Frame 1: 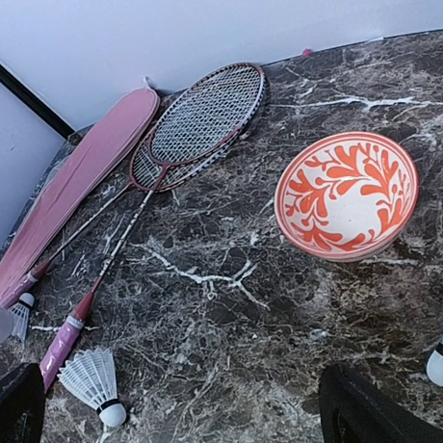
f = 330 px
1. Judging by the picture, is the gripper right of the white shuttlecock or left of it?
right
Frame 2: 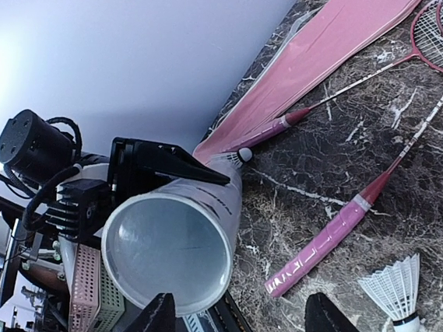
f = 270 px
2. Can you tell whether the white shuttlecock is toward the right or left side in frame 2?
right
